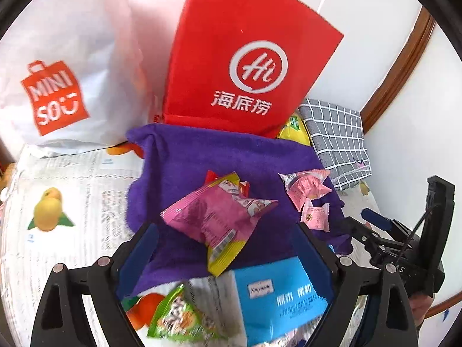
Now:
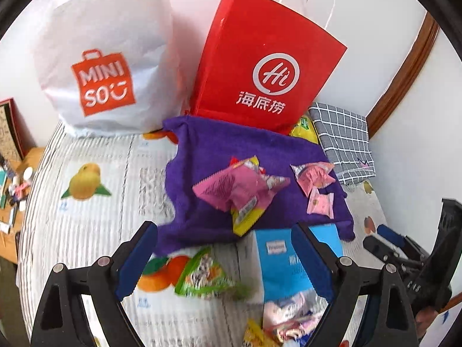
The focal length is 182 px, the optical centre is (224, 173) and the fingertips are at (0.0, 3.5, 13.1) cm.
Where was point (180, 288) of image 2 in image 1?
[153, 332]
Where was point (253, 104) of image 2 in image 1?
[233, 105]
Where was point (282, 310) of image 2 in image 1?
[271, 345]
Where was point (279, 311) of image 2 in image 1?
[267, 346]
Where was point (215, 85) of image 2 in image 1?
[184, 85]
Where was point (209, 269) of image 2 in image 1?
[182, 314]
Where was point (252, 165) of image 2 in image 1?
[230, 186]
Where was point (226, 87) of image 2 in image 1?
[197, 87]
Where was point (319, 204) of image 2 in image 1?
[313, 218]
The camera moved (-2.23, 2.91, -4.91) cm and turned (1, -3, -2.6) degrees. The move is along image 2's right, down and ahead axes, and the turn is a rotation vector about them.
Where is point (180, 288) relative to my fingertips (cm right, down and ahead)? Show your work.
Same point in image 1: (153, 332)
Lens distortion: too large to triangulate
Depth by eye ≈ 17.0 cm
Right of the camera ≈ -4.9 cm
Down from the camera ≈ 12.8 cm
Offset = (right, down, depth) - fingertips = (-4.9, 12.8, 17.0) - (0.0, 3.5, 13.1) = (-4.9, 9.3, 3.9) cm
Would closing now pinch that exact spot? no
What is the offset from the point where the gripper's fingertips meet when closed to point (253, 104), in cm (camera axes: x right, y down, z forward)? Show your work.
Same point in image 1: (233, 105)
Lens distortion: small
Without the rotation = (233, 105) rotated by (-1, 3, 2.6) degrees = (246, 109)
Shift in x = 246 - 253 = -7 px, too small to triangulate
Depth by eye ≈ 31.3 cm
Right of the camera ≈ 5.4 cm
Down from the camera ≈ -12.8 cm
Offset = (right, down, depth) - fingertips = (5.4, -12.8, 31.3) - (0.0, 3.5, 13.1) = (5.4, -16.3, 18.2) cm
Would closing now pinch that exact spot? no
